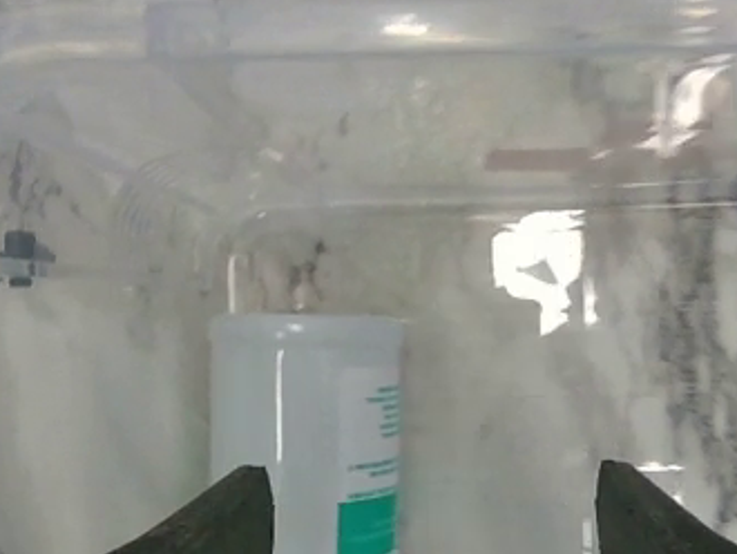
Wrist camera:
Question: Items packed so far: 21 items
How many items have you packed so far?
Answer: 21 items

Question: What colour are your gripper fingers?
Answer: Black

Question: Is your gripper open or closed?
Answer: Open

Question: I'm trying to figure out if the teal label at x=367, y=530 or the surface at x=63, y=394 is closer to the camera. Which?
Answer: teal label at x=367, y=530

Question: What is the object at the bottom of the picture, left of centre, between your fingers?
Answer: A white cylindrical container

